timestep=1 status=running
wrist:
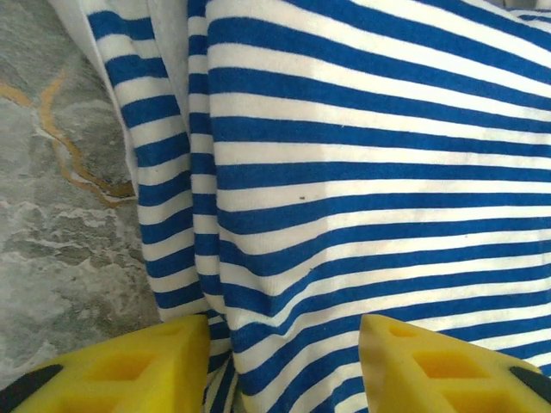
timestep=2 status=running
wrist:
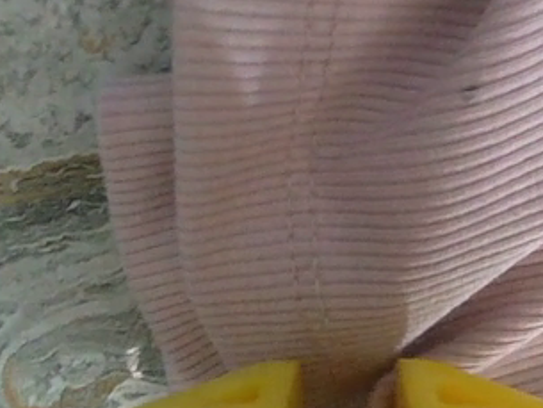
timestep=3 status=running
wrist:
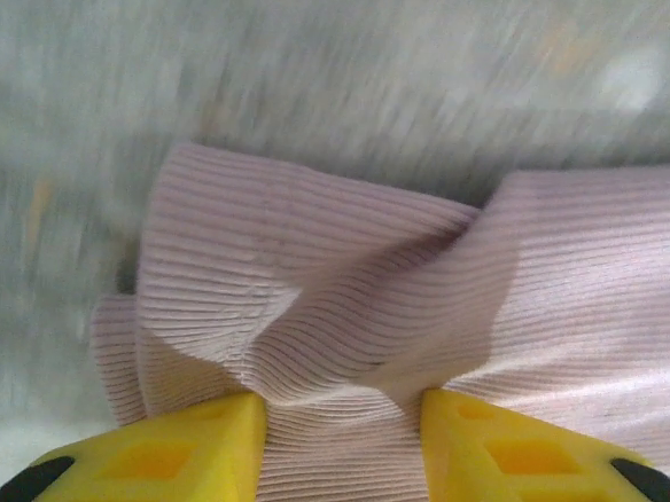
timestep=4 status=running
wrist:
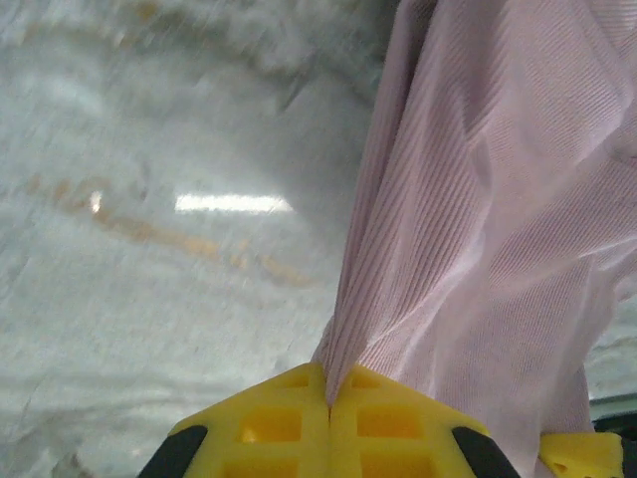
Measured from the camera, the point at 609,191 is 19cm away.
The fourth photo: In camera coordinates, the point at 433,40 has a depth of 11cm.
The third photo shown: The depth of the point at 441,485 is 8cm.
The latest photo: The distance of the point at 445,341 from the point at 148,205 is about 14cm.
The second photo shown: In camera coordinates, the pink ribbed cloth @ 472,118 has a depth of 8cm.
